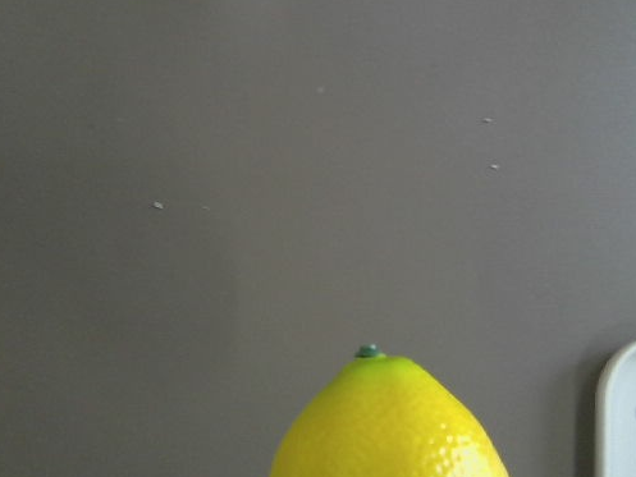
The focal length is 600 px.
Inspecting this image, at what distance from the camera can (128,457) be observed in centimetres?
27.5

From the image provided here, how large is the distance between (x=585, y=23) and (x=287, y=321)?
0.248 metres

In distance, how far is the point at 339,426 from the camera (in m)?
0.128

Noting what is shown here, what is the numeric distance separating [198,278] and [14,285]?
0.264ft

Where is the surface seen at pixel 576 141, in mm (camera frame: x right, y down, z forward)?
(148, -56, 334)

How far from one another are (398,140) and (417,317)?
0.095m

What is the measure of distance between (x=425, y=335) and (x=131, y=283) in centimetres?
14.7

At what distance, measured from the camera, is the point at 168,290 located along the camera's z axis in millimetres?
287

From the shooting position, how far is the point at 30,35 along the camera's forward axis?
0.291m

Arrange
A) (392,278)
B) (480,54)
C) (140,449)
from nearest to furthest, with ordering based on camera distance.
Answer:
(140,449)
(392,278)
(480,54)

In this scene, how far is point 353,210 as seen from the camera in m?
0.307

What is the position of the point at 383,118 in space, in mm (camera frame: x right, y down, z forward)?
(35, -64, 316)

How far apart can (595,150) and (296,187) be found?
0.176m

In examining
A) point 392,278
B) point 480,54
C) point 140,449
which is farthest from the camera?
point 480,54

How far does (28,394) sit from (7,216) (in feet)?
0.264

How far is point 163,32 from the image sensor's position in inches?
11.90

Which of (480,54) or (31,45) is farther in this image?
(480,54)

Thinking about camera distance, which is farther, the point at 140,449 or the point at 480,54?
the point at 480,54

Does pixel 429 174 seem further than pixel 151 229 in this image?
Yes

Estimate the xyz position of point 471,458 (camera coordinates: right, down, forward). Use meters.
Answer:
(0.032, 0.046, 0.122)

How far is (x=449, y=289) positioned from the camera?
12.21 inches

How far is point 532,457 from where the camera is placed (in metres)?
0.305

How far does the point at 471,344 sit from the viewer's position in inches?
12.13
